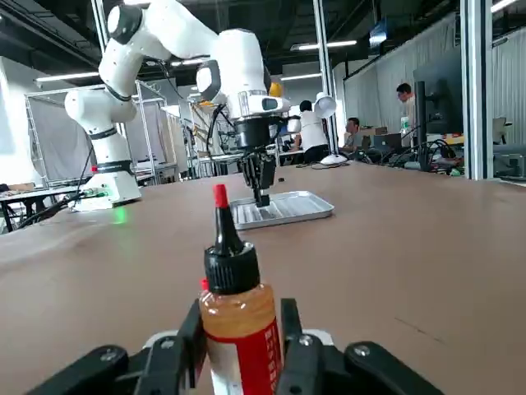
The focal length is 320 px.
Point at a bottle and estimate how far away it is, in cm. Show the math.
Pixel: (238, 310)
Edges: (201, 295), (270, 286)
Size in pixels = √((270 - 201)² + (295 - 286)²) = 70 px
Real size ≈ 2.8 cm
Distance = focal length × real size / size in pixels = 320 × 2.8 / 70 = 12.8 cm
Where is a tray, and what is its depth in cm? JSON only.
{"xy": [289, 207], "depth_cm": 67.4}
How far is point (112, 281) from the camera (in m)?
0.40
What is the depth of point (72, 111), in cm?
102.2
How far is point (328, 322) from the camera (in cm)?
24.9
